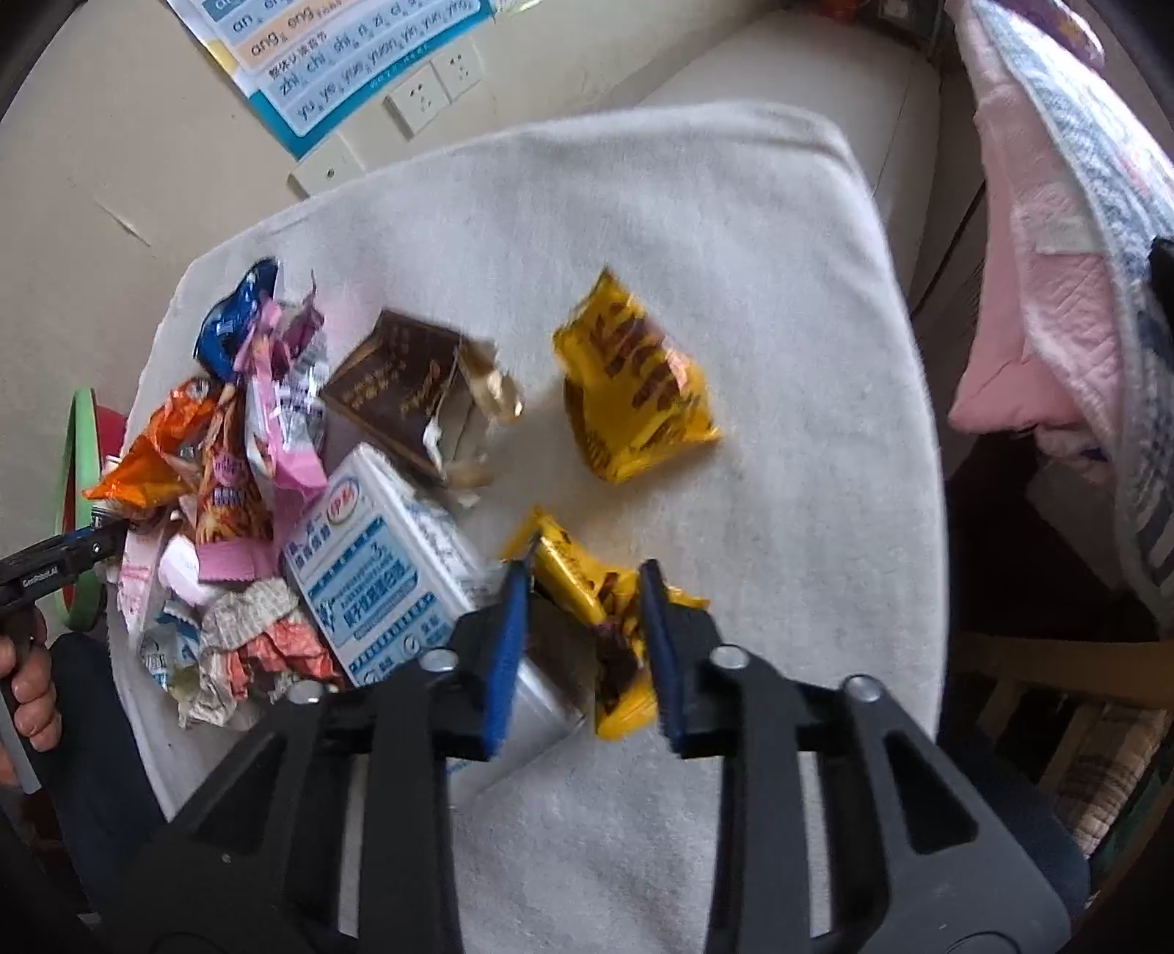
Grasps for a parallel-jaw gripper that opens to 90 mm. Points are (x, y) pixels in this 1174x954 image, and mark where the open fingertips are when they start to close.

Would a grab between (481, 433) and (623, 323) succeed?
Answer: No

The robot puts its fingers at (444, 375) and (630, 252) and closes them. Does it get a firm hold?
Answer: No

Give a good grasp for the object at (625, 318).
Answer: [[547, 468], [692, 352]]

